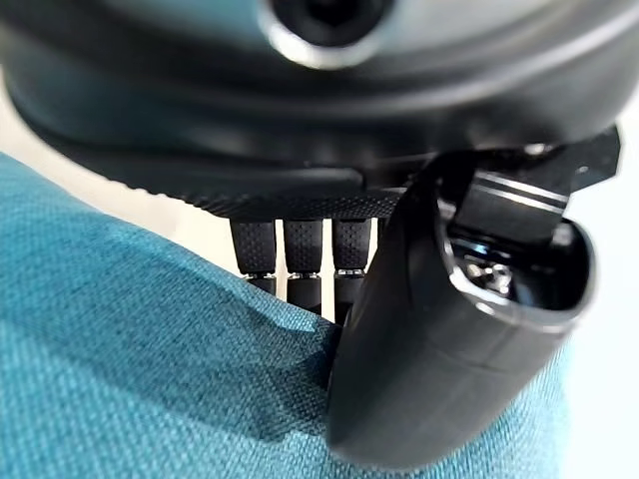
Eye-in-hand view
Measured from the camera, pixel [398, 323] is 0.067 m away.
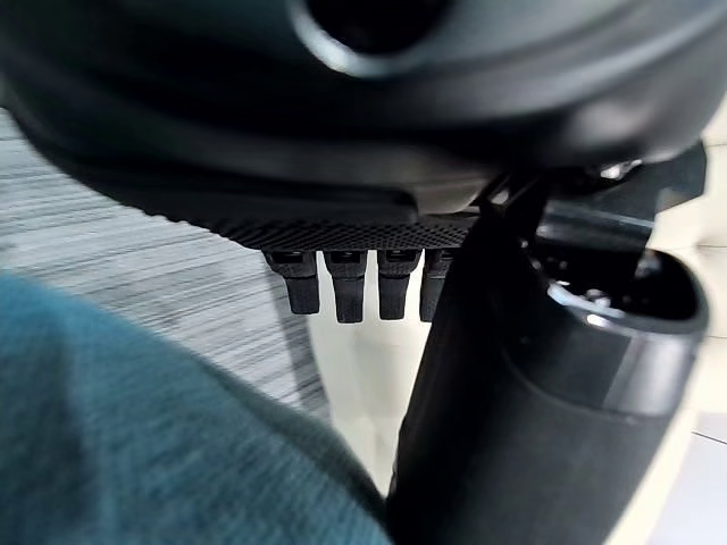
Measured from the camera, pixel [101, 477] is 0.062 m away.
